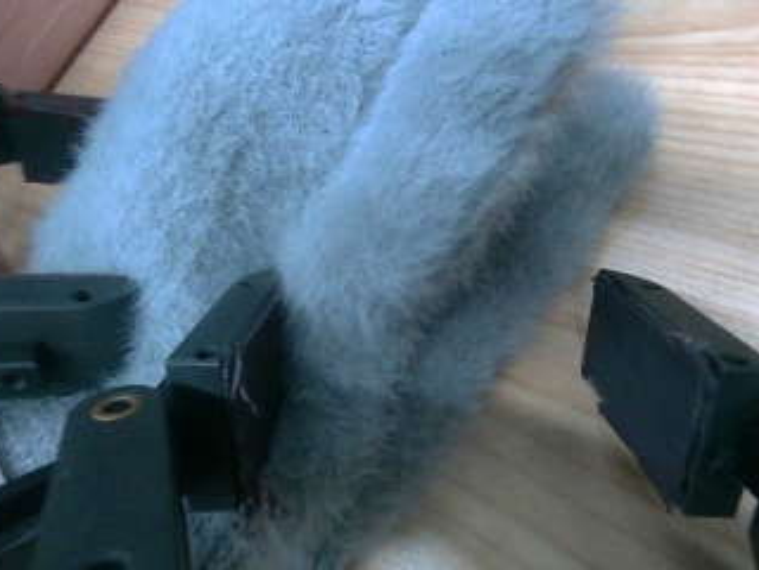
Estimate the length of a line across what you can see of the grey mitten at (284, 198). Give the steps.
Actual size: about 9.9 cm
Edges: (123, 84), (506, 357)
Apparent size = sqrt((506 - 123)^2 + (357 - 84)^2) = 470 px
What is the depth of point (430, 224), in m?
0.08
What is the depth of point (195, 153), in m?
0.09
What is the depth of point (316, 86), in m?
0.09
